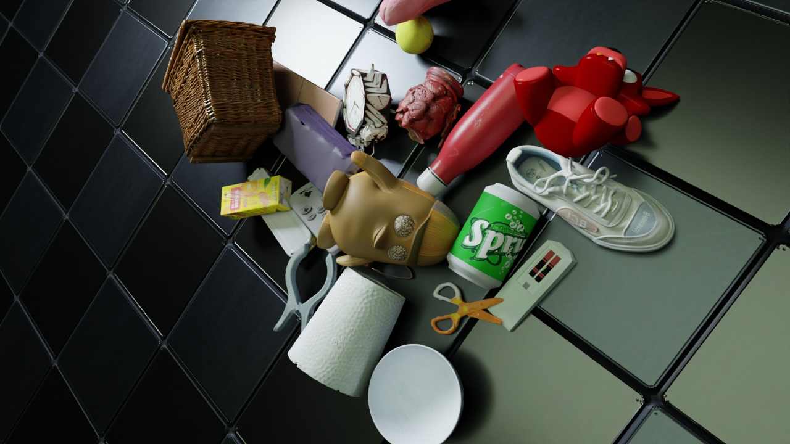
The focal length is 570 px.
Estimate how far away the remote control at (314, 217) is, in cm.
99.1
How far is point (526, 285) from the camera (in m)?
0.80
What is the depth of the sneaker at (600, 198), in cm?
76.6
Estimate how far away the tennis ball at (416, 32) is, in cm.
97.1
